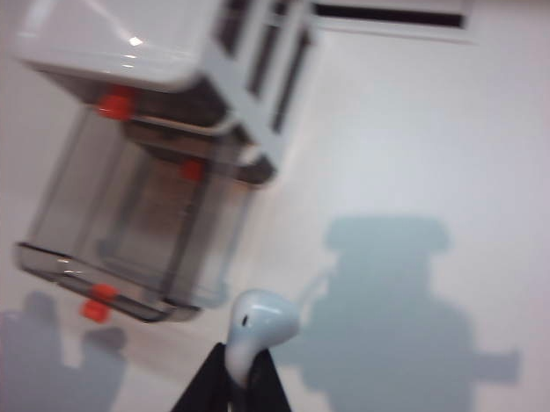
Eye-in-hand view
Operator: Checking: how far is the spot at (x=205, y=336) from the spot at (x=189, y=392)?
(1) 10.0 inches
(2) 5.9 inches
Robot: 1
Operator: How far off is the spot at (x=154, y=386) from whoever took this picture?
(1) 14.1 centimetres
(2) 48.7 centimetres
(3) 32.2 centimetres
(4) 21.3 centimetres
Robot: 3
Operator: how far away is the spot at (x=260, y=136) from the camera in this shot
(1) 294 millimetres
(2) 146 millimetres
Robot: 1
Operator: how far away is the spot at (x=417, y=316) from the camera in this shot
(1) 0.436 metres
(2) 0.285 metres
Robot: 2
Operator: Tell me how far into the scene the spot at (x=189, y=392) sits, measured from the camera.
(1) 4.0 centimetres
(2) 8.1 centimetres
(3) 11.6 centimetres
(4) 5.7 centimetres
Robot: 2
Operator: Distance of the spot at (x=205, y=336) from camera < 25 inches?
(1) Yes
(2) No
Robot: 1
